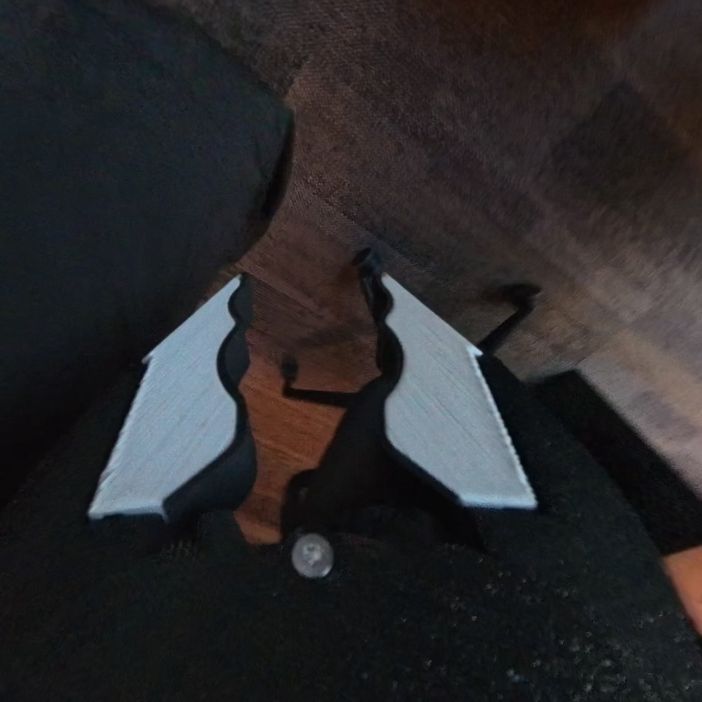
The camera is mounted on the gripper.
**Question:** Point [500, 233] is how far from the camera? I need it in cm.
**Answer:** 86.9 centimetres

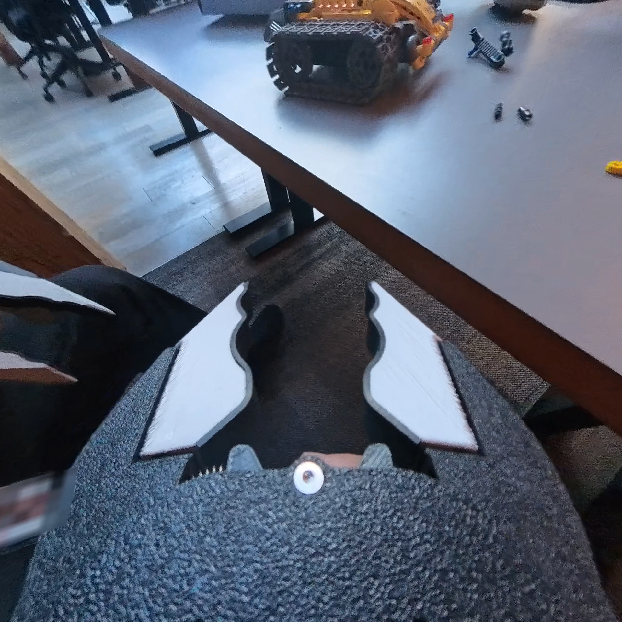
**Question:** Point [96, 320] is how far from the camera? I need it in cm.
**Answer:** 34.4 centimetres

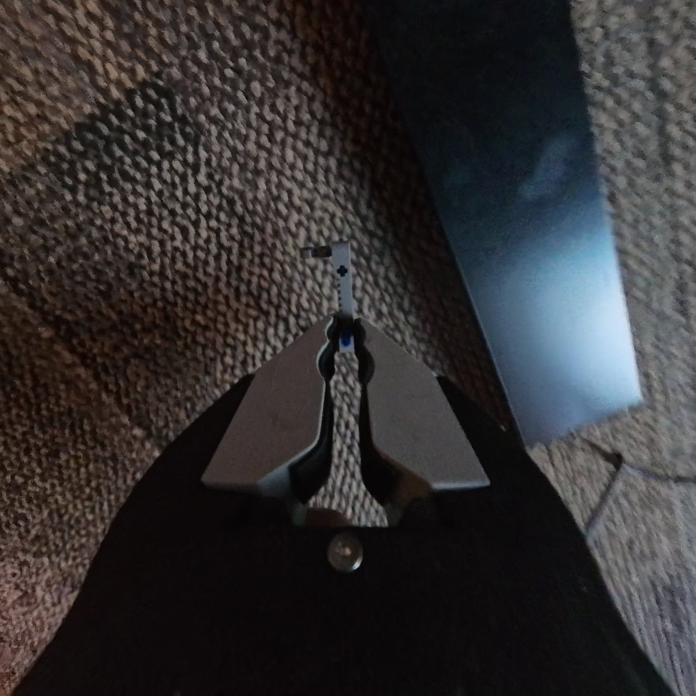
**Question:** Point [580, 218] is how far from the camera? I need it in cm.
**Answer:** 14.3 centimetres

